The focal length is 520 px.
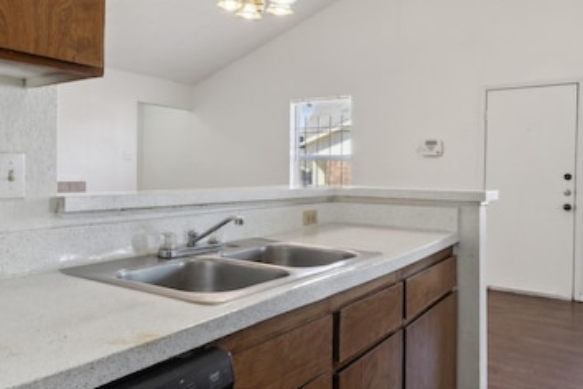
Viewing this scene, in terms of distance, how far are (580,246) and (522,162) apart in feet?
2.89

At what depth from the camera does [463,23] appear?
5.10m

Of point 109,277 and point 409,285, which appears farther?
point 409,285

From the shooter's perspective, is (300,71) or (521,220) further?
(300,71)

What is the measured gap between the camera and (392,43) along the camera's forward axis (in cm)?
559

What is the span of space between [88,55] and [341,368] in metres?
1.00

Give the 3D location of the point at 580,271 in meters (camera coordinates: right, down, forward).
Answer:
(2.53, 0.66, 4.62)

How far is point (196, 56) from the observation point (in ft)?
21.3

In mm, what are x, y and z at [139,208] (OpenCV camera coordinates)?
(-467, 41, 1604)

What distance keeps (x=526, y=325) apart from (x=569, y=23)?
2.65 m

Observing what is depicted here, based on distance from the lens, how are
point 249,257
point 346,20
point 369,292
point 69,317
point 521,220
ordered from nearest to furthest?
1. point 69,317
2. point 369,292
3. point 249,257
4. point 521,220
5. point 346,20

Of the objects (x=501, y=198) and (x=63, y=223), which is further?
(x=501, y=198)

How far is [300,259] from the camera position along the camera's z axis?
1.97 m

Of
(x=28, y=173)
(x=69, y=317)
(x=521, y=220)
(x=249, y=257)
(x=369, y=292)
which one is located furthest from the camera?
(x=521, y=220)

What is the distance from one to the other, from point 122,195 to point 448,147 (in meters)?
4.31

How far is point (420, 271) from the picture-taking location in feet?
6.24

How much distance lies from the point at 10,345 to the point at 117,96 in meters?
5.98

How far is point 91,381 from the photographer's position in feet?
2.53

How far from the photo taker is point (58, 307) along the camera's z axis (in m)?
1.03

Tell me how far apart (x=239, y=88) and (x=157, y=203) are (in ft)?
17.8

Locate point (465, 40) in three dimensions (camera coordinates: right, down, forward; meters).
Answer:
(1.72, -1.53, 5.11)

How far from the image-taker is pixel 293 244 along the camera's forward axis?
1.91 meters

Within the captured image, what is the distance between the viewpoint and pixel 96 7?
1051 mm
